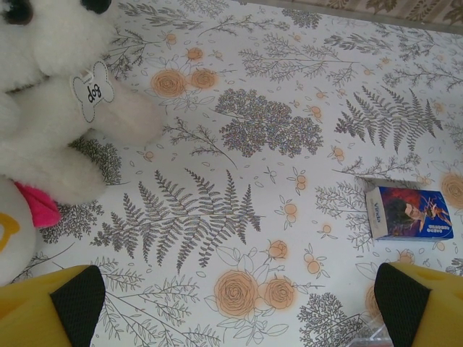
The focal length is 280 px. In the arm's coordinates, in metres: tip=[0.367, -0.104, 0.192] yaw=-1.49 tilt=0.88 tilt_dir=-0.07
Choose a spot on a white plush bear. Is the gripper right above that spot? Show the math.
White plush bear: pixel (58, 95)
Spot straight below the gripper: (203, 290)
Gap right in the image ≈ -0.106 m
Gap up in the image ≈ 0.115 m
Image right, in the arm's axes = (cos(yaw), sin(yaw)) = (cos(-1.49), sin(-1.49)) = (0.081, -0.997)
Image up, in the arm's axes = (-sin(yaw), cos(yaw)) = (0.997, 0.081)
Move = gap right * image right + gap up * image up = -0.106 * (0.081, -0.997) + 0.115 * (0.997, 0.081) = (0.106, 0.115) m
Goal = tip + move = (0.367, -0.104) + (0.106, 0.115) = (0.473, 0.011) m
Distance to move = sqrt(0.106^2 + 0.115^2) = 0.156 m
Lined up (within 0.02 m)? 0.156 >= 0.02, so no
